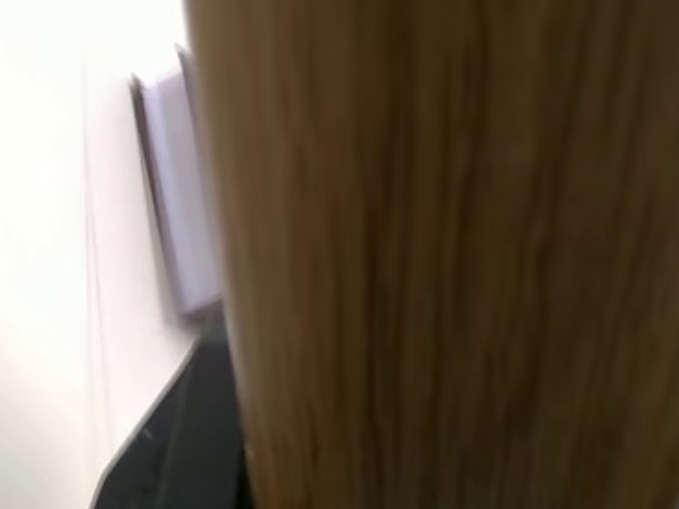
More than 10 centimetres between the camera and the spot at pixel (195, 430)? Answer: no
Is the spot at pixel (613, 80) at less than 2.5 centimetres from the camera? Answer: no
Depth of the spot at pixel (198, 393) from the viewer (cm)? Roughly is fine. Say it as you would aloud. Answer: seven centimetres
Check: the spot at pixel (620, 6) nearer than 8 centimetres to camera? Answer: yes
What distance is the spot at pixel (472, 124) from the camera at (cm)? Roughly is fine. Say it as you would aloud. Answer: five centimetres
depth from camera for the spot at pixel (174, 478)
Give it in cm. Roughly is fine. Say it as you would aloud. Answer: six centimetres
